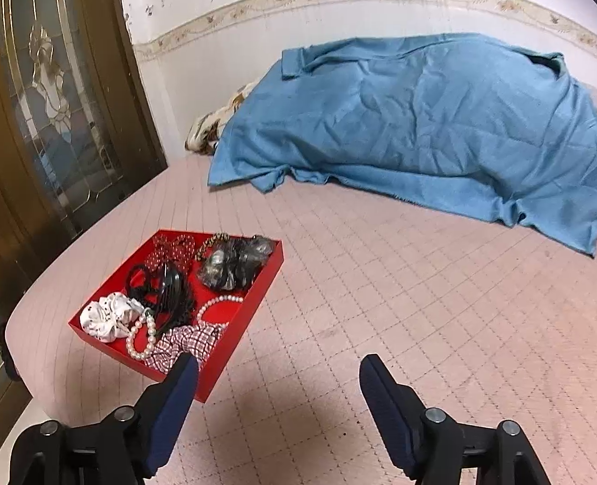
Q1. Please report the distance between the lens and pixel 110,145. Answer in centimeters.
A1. ~93.6 cm.

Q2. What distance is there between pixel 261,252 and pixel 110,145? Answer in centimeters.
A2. ~103.3 cm.

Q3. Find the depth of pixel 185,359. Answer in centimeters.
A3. ~9.5 cm.

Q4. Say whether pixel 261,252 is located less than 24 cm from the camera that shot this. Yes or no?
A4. No.

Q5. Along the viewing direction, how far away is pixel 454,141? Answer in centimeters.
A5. ~46.7 cm.

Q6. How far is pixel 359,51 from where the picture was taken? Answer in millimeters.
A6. ~680 mm.

